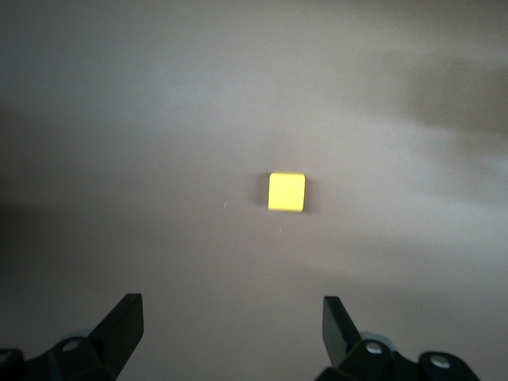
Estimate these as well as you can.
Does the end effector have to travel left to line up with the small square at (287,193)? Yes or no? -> No.
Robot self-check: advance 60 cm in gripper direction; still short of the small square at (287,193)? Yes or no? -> No.
